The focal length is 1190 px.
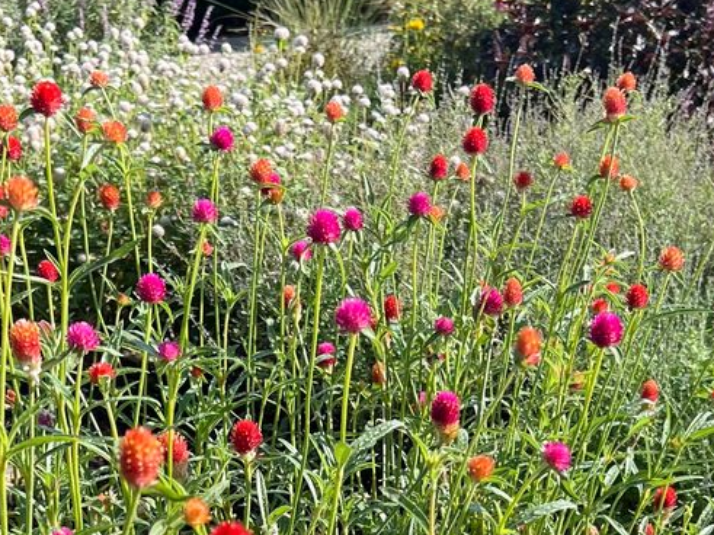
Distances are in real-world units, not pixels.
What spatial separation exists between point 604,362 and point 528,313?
0.65 feet

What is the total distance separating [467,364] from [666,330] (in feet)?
3.01

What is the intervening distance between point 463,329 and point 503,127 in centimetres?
321

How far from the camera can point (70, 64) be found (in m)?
3.88

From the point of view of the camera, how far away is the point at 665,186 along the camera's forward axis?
3672 millimetres

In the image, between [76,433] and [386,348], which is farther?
[386,348]

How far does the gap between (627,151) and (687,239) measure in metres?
0.80

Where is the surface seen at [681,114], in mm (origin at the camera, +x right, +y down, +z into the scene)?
(1334, -633, 4901)

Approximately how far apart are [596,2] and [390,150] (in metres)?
1.92

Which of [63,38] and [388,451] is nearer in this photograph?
[388,451]

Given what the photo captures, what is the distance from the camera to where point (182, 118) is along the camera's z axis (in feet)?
12.3

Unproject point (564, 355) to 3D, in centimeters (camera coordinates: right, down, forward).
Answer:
(34, 14, 197)

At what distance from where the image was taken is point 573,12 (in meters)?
5.55

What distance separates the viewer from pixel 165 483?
1071 mm

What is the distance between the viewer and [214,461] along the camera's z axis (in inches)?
75.4

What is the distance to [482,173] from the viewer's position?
3.90 m

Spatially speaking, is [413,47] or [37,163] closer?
[37,163]

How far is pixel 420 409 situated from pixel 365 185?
168 cm

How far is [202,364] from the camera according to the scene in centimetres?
183

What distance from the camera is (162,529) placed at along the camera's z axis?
42.8 inches

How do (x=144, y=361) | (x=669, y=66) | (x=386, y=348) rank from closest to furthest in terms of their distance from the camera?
1. (x=144, y=361)
2. (x=386, y=348)
3. (x=669, y=66)

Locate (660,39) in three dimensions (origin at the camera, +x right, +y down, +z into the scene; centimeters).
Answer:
(131, -98, 512)

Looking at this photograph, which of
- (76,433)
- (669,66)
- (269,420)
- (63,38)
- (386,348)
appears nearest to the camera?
(76,433)
